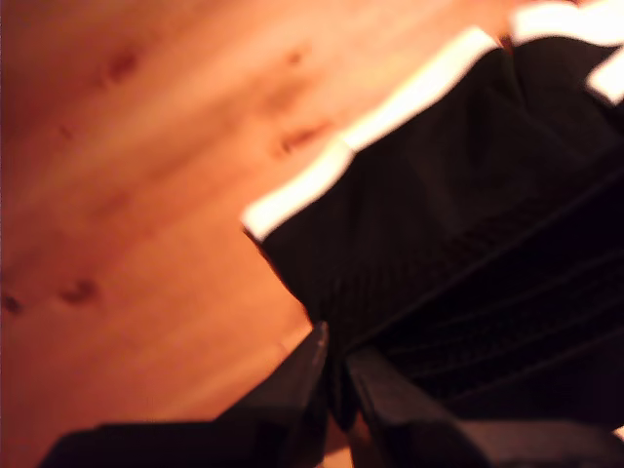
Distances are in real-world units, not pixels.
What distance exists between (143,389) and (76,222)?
0.20 m

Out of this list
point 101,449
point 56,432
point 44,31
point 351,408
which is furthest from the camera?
point 44,31

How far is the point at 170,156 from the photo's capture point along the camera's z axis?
18.00 inches

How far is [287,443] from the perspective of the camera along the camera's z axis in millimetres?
73

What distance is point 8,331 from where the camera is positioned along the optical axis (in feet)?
1.45

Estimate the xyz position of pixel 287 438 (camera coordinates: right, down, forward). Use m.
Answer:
(-0.006, 0.032, 0.073)

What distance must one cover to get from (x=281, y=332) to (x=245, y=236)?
0.318 ft

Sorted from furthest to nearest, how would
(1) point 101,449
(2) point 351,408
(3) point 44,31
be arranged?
(3) point 44,31 > (2) point 351,408 > (1) point 101,449

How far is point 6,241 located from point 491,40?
0.53 metres

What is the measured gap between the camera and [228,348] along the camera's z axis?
377mm

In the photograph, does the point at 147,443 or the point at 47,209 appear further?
the point at 47,209

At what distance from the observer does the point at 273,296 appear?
0.38 meters

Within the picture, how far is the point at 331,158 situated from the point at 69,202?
28.9 centimetres

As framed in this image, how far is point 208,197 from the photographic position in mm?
430

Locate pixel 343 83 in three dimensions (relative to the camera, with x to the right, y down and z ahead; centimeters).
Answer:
(2.0, -15.5, 42.9)

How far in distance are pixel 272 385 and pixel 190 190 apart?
0.38 meters

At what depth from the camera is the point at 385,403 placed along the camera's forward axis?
0.278 ft

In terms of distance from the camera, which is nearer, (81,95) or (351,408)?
(351,408)

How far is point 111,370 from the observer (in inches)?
15.77

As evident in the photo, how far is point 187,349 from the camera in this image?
38.7 cm

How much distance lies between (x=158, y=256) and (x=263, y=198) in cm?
11.7

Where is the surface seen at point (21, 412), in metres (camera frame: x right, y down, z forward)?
(-0.281, 0.159, 0.411)
